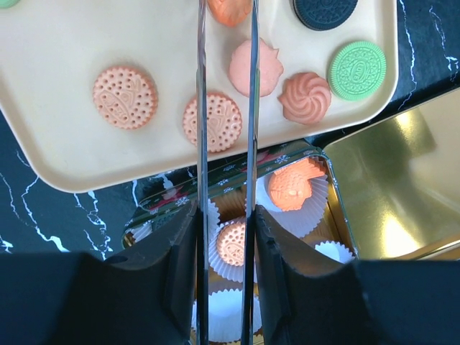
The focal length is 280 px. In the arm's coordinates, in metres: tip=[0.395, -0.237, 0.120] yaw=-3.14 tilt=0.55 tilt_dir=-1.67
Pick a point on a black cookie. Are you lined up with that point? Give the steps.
Black cookie: at (320, 14)
Going straight down, the gripper lands at: (221, 159)
Gap right in the picture ~ 0.069 m
Gap up in the picture ~ 0.113 m
Picture right, in the arm's axes = (cos(yaw), sin(yaw)) = (cos(-3.14), sin(-3.14)) = (-1.000, -0.002)
Picture up, in the arm's axes = (-sin(yaw), cos(yaw)) = (0.002, -1.000)
Move = gap right * picture right + gap up * picture up = 0.069 * (-1.000, -0.002) + 0.113 * (0.002, -1.000) = (-0.069, -0.113) m
Goal = tip + move = (0.395, -0.237) + (-0.069, -0.113) = (0.326, -0.350) m
Length of the move = sqrt((-0.069)**2 + (-0.113)**2) = 0.132 m
Lined up (within 0.02 m)? 0.132 >= 0.02, so no
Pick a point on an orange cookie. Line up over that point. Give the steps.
Orange cookie: at (125, 98)
Going straight down, the gripper lands at: (221, 159)
Gap right in the picture ~ -0.076 m
Gap up in the picture ~ 0.051 m
Picture right, in the arm's axes = (cos(yaw), sin(yaw)) = (cos(-3.14), sin(-3.14)) = (-1.000, -0.002)
Picture up, in the arm's axes = (-sin(yaw), cos(yaw)) = (0.002, -1.000)
Move = gap right * picture right + gap up * picture up = -0.076 * (-1.000, -0.002) + 0.051 * (0.002, -1.000) = (0.076, -0.051) m
Goal = tip + move = (0.395, -0.237) + (0.076, -0.051) = (0.471, -0.288) m
Length of the move = sqrt(0.076**2 + (-0.051)**2) = 0.092 m
Lined up to begin with (within 0.02 m)? 0.092 >= 0.02, so no
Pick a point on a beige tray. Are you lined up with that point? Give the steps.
Beige tray: at (58, 43)
Going straight down, the gripper lands at: (221, 159)
Gap right in the picture ~ -0.124 m
Gap up in the picture ~ 0.091 m
Picture right, in the arm's axes = (cos(yaw), sin(yaw)) = (cos(-3.14), sin(-3.14)) = (-1.000, -0.002)
Picture up, in the arm's axes = (-sin(yaw), cos(yaw)) = (0.002, -1.000)
Move = gap right * picture right + gap up * picture up = -0.124 * (-1.000, -0.002) + 0.091 * (0.002, -1.000) = (0.124, -0.091) m
Goal = tip + move = (0.395, -0.237) + (0.124, -0.091) = (0.519, -0.328) m
Length of the move = sqrt(0.124**2 + (-0.091)**2) = 0.154 m
Lined up (within 0.02 m)? 0.154 >= 0.02, so no
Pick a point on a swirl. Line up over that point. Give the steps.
Swirl: at (305, 97)
Going straight down, the gripper lands at: (221, 159)
Gap right in the picture ~ 0.065 m
Gap up in the picture ~ 0.055 m
Picture right, in the arm's axes = (cos(yaw), sin(yaw)) = (cos(-3.14), sin(-3.14)) = (-1.000, -0.002)
Picture up, in the arm's axes = (-sin(yaw), cos(yaw)) = (0.002, -1.000)
Move = gap right * picture right + gap up * picture up = 0.065 * (-1.000, -0.002) + 0.055 * (0.002, -1.000) = (-0.065, -0.055) m
Goal = tip + move = (0.395, -0.237) + (-0.065, -0.055) = (0.330, -0.292) m
Length of the move = sqrt((-0.065)**2 + (-0.055)**2) = 0.085 m
Lined up to begin with (within 0.02 m)? 0.085 >= 0.02, so no
